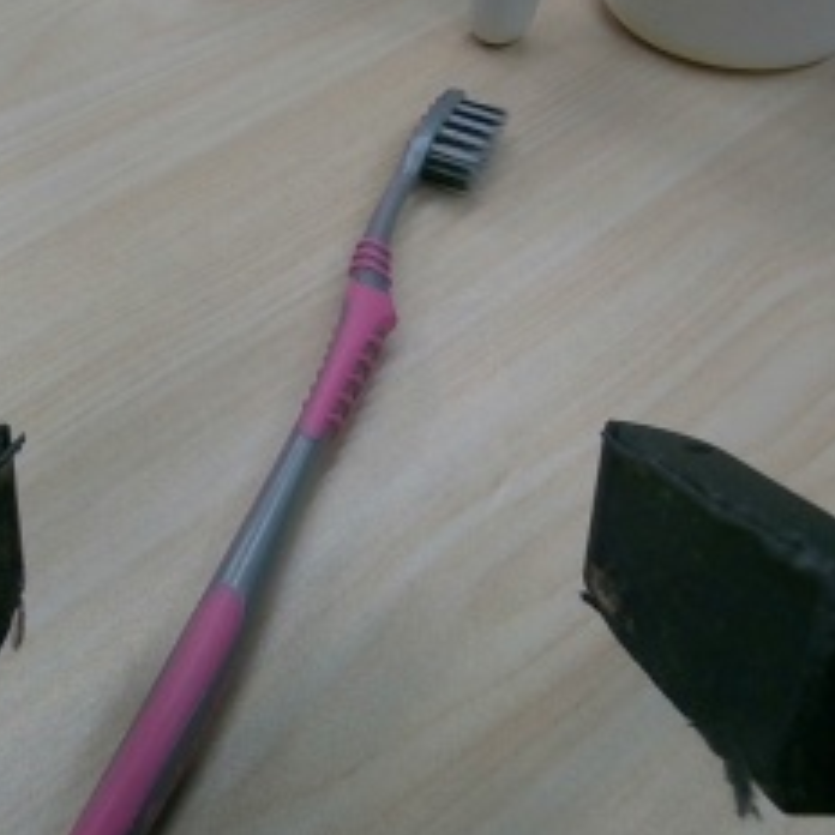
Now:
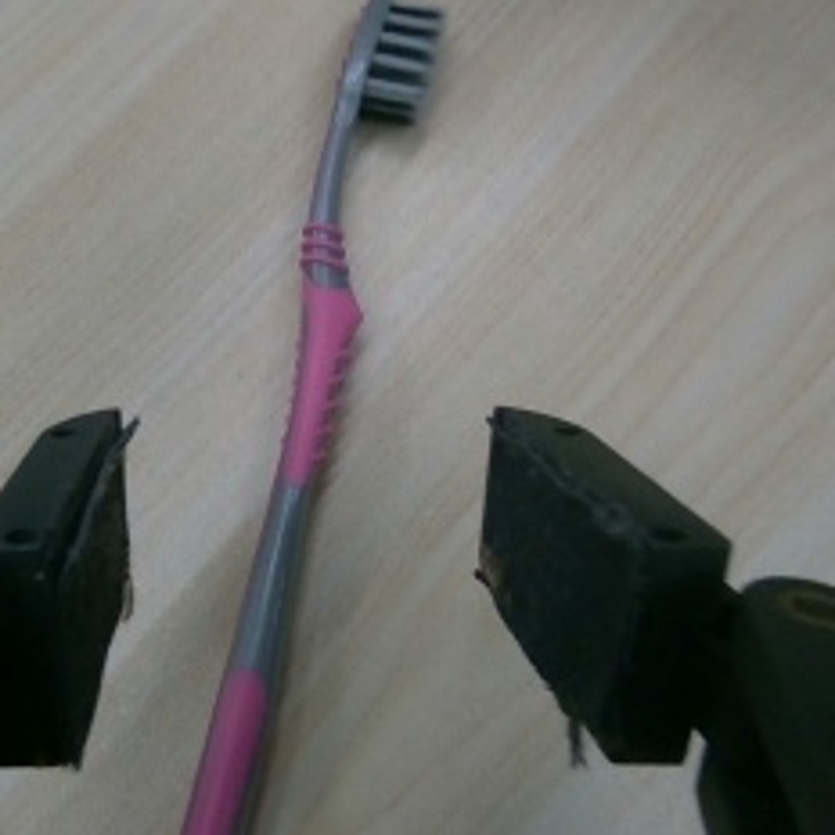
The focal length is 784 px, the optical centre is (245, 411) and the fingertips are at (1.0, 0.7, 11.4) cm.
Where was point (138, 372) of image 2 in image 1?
[180, 340]
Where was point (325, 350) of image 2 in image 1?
[360, 333]
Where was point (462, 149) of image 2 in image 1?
[508, 219]
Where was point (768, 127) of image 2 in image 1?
[785, 246]
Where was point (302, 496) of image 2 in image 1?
[316, 449]
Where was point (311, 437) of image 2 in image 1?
[332, 399]
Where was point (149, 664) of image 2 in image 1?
[127, 588]
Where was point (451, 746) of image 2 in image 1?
[425, 721]
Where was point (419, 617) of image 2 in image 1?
[418, 585]
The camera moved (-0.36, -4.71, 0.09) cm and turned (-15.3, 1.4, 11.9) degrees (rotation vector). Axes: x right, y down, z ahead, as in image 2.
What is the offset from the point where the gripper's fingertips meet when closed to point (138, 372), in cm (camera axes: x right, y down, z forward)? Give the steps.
In image 1: (180, 340)
Lens distortion: small
With the camera's turn undone = (180, 340) rotated by (15.3, -1.4, -11.9) degrees = (119, 138)
Disparity in y = 138 - 372 = -234 px
Pixels from centre = 138 - 411 = -273 px
Depth = (focal length × move down - pixels from centre × move ahead) / disparity = (784 × (-4.71) - (-273) × 0.09) / (-234) = (-3692.64 - (-24.57)) / (-234) = -3668.07 / (-234) = 15.7 cm
Right of the camera = (x - centre x) × depth / focal length = (138 - 245) × 15.7 / 784 = -2.1 cm
Down from the camera = (y - centre y) × depth / focal length = (372 - 411) × 15.7 / 784 = -0.8 cm
Offset = (right, down, depth) - fingertips = (-2.1, -0.8, 15.7) - (1.0, 0.7, 11.4) = (-3.1, -1.5, 4.3) cm
Would closing now pinch that exact spot? no
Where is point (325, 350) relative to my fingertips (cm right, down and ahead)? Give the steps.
In image 1: (360, 333)
Lens distortion: small
With the camera's turn undone = (360, 333) rotated by (15.3, -1.4, -11.9) degrees = (305, 90)
Disparity in y = 90 - 350 = -260 px
Pixels from centre = 90 - 411 = -321 px
Depth = (focal length × move down - pixels from centre × move ahead) / disparity = (784 × (-4.71) - (-321) × 0.09) / (-260) = (-3692.64 - (-28.89)) / (-260) = -3663.75 / (-260) = 14.1 cm
Right of the camera = (x - centre x) × depth / focal length = (325 - 245) × 14.1 / 784 = 1.4 cm
Down from the camera = (y - centre y) × depth / focal length = (350 - 411) × 14.1 / 784 = -1.1 cm
Offset = (right, down, depth) - fingertips = (1.4, -1.1, 14.1) - (1.0, 0.7, 11.4) = (0.4, -1.8, 2.7) cm
Would closing now pinch that exact spot? no
